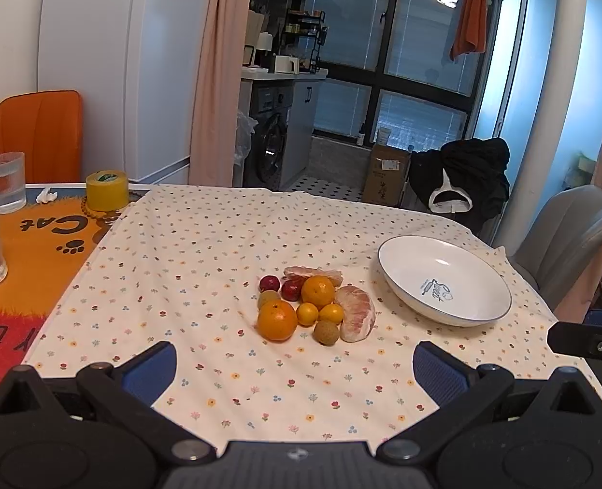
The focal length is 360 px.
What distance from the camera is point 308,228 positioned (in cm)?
61.1

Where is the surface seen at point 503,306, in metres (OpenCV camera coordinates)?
(0.282, 0.083, 0.439)

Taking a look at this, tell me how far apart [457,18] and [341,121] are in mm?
1373

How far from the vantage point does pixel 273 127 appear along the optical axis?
2.047 metres

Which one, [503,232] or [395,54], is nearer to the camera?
[503,232]

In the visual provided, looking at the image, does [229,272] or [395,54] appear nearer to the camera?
[229,272]

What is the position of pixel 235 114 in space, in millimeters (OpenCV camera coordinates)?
(-271, -546, 1421)

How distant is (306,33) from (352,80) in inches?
21.93

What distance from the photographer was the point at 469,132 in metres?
2.539

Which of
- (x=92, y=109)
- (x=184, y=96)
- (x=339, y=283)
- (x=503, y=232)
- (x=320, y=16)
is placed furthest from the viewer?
(x=320, y=16)

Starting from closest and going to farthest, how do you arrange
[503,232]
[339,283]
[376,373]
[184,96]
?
[376,373], [339,283], [184,96], [503,232]

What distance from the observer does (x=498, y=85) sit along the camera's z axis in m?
1.914

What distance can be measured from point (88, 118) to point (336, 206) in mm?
888

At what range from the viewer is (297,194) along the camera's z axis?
28.84 inches

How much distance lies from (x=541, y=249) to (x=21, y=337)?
61.69 inches

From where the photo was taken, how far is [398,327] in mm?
418

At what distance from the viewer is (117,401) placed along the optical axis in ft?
0.229

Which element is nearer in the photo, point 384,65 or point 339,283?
point 339,283

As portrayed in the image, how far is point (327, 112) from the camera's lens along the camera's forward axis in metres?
2.965

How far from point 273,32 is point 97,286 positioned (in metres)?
2.832

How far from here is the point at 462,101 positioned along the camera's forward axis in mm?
2537

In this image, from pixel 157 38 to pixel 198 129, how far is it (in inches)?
17.07

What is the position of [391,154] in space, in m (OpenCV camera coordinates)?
(0.696, -0.693, 2.658)
